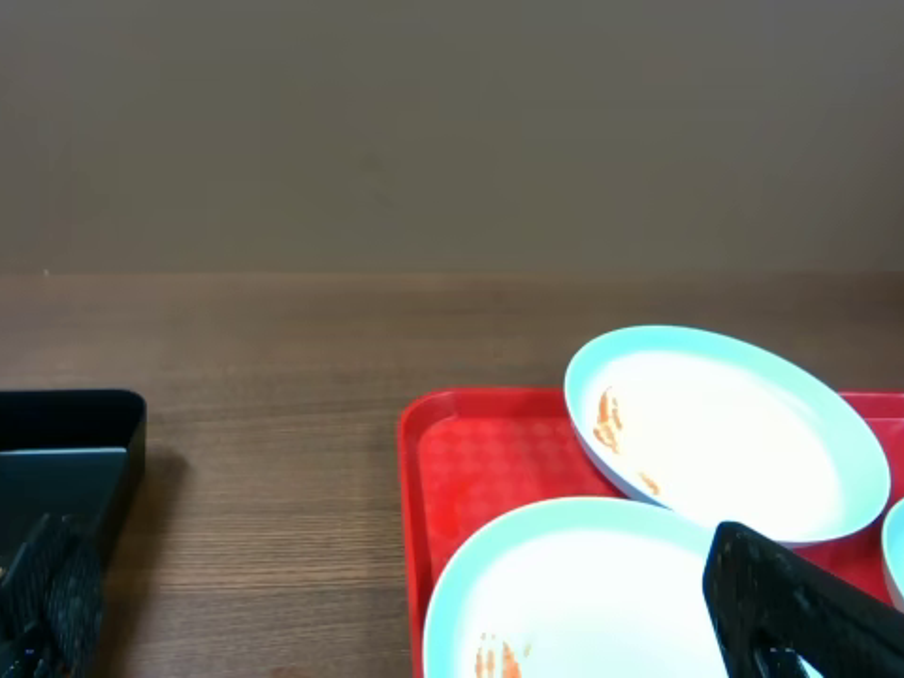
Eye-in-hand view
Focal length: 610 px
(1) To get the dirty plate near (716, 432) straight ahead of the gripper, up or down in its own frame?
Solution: down
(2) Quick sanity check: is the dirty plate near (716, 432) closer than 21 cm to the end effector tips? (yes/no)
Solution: no
